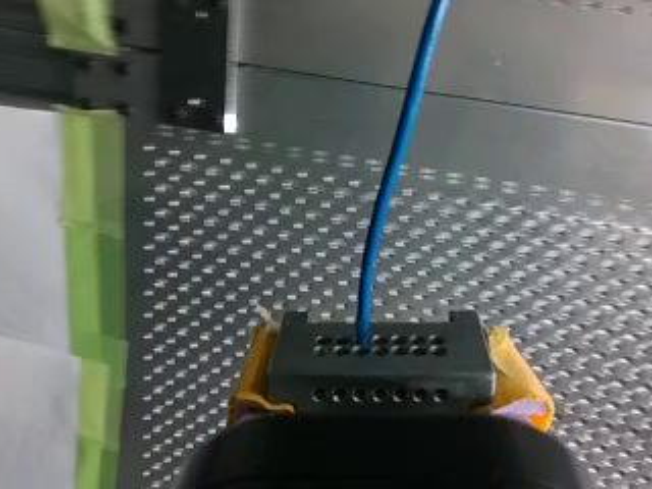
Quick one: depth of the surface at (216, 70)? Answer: 45.3 centimetres from the camera.
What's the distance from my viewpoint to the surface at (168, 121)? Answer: The camera is 47.0 centimetres from the surface at (168, 121).
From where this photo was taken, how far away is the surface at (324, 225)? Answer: Roughly 47.2 centimetres from the viewpoint.
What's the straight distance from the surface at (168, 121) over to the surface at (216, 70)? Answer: approx 5.4 centimetres
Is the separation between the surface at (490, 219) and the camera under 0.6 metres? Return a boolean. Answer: True
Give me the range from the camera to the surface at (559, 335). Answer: 45.8 centimetres from the camera.
